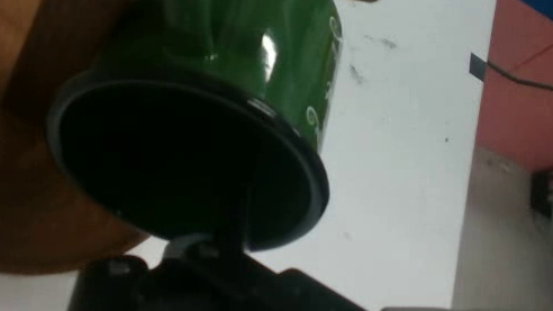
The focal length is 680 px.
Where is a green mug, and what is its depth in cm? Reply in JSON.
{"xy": [199, 107], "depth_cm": 24.6}
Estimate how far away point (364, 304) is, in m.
0.334
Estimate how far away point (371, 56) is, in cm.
41.1
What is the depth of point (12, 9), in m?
0.299
